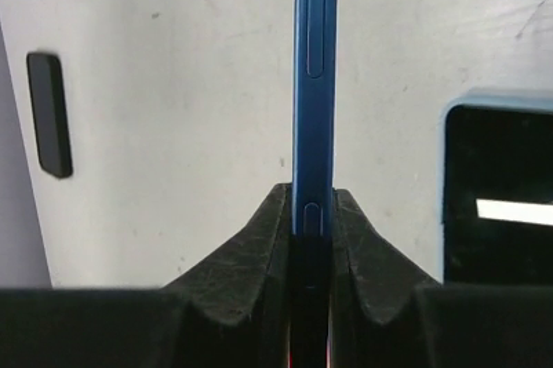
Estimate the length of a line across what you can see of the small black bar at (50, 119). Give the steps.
Actual size ≈ 14.7 cm
Endpoints: (42, 54), (57, 177)
Apparent size = √((57 − 42)² + (177 − 54)²) = 124 px
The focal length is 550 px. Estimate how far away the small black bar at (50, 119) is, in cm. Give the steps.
Depth = focal length × actual size ÷ apparent size = 550 × 14.7 ÷ 124 = 65.2 cm
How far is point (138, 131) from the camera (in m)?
0.519
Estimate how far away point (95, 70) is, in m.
0.557
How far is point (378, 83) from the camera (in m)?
0.317
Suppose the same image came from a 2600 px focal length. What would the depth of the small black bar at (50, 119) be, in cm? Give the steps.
Depth = focal length × actual size ÷ apparent size = 2600 × 14.7 ÷ 124 = 308.2 cm
